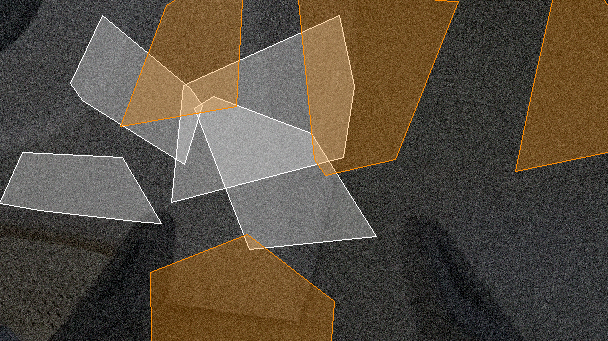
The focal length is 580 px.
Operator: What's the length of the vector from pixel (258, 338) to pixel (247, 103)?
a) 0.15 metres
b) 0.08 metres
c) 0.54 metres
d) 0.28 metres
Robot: d)
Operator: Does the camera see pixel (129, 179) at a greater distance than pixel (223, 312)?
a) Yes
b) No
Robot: b)
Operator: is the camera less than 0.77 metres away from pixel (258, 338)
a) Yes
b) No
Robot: a)
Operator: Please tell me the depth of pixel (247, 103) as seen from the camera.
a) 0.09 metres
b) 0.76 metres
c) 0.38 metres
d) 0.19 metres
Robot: c)
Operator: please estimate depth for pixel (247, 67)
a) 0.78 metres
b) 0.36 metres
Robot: b)
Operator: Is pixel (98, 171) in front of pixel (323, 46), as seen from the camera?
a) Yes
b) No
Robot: a)
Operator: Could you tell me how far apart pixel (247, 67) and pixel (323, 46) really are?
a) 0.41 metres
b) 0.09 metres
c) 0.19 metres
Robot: c)
